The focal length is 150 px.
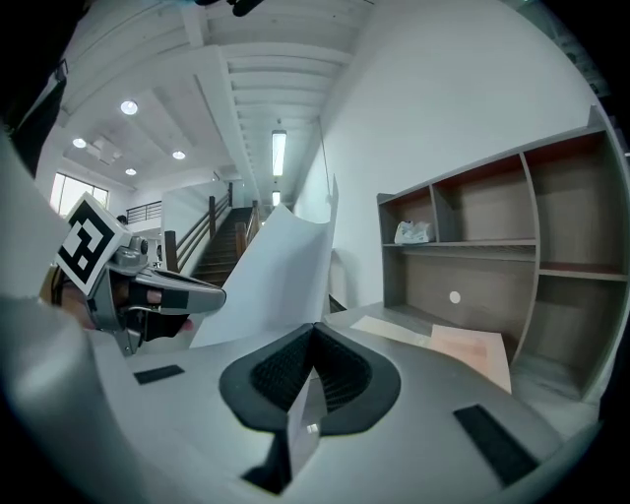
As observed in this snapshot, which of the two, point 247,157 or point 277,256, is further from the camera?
point 247,157

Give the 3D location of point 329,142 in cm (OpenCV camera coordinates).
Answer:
(16.8, -126.6, 147.8)

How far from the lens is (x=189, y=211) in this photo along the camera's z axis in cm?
297.4

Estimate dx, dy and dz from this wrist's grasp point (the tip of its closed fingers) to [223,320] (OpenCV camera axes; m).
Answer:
(-0.100, 0.028, 0.044)

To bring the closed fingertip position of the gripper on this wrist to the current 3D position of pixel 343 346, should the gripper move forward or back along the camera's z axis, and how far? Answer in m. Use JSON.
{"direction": "back", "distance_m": 0.030}

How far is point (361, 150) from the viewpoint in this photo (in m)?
0.957

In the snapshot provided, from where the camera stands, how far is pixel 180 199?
263.7 cm

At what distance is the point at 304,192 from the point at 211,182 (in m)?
3.402

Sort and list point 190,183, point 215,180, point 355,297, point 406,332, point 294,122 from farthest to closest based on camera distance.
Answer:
point 215,180 > point 190,183 > point 294,122 > point 355,297 > point 406,332

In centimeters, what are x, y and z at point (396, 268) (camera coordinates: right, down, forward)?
(43.8, 8.7, 73.7)

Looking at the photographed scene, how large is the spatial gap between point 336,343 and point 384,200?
0.743 m

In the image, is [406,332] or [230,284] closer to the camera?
[230,284]

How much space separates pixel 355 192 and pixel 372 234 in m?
0.396

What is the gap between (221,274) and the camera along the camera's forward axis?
9.864ft

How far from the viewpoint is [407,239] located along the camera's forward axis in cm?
52.1

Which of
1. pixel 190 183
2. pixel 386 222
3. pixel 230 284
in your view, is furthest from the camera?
pixel 190 183

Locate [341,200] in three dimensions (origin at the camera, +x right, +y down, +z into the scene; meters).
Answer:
(0.265, -0.519, 1.429)

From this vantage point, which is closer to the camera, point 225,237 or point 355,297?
point 355,297

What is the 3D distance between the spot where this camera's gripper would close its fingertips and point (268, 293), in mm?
77

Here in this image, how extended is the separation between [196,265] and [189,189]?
6.373 ft

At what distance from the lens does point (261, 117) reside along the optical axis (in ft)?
5.031

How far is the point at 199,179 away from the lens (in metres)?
3.468

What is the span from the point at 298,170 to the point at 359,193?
2.570 m

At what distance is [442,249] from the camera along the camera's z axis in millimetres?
498

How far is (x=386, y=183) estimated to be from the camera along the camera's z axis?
793 mm

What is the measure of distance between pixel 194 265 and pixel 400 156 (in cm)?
420.4

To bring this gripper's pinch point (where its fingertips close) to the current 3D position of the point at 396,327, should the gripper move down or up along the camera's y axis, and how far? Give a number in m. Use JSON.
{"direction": "down", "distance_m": 0.251}
